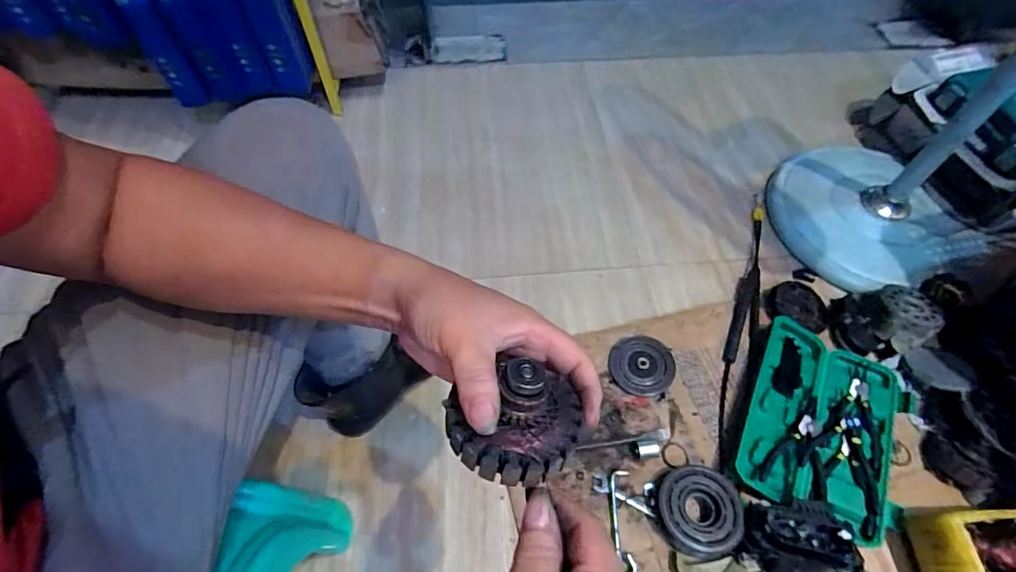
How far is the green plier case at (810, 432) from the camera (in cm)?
76.4
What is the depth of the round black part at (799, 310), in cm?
88.1
